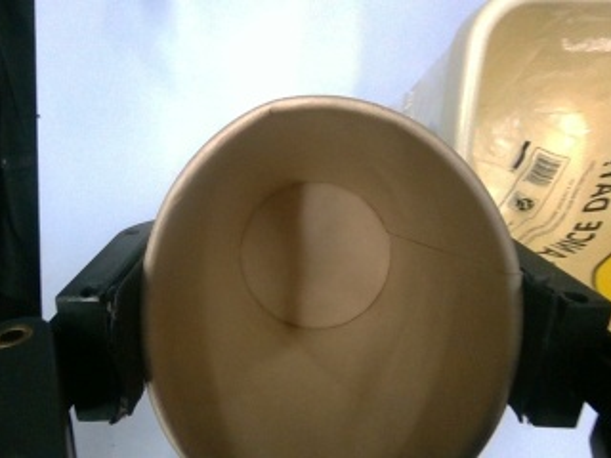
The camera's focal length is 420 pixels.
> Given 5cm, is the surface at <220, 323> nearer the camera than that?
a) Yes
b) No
b
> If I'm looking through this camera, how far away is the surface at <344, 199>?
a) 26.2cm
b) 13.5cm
b
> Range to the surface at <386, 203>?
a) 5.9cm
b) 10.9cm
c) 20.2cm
b
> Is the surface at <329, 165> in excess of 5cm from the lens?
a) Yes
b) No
a
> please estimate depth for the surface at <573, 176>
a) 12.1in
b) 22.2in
a
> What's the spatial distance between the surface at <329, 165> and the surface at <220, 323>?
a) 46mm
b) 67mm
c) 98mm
a
